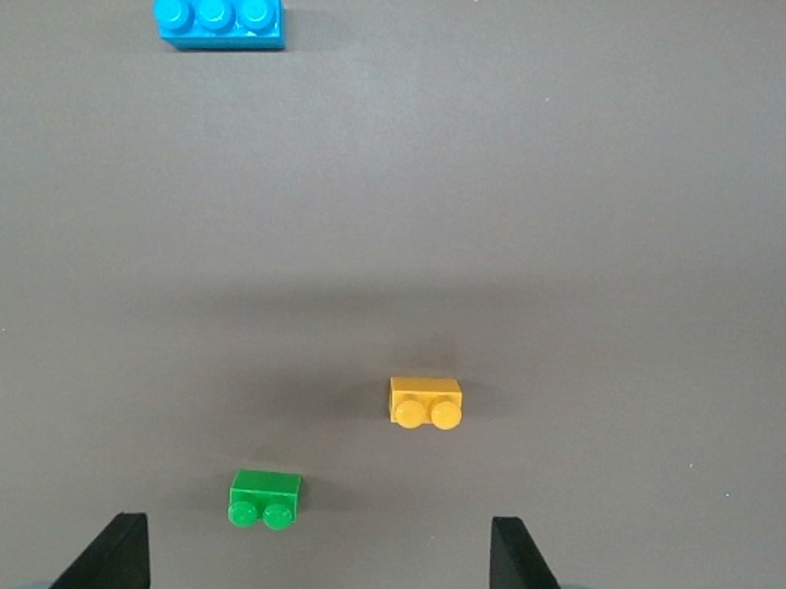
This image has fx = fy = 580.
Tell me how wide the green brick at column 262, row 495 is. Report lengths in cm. That'd be about 4.5 centimetres.
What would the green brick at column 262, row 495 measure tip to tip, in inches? Roughly 2.5 inches.
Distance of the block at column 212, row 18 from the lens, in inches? That's 17.4 inches.
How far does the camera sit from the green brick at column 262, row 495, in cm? 54.1 centimetres.
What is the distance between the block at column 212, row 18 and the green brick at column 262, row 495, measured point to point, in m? About 0.408 metres, straight-line.
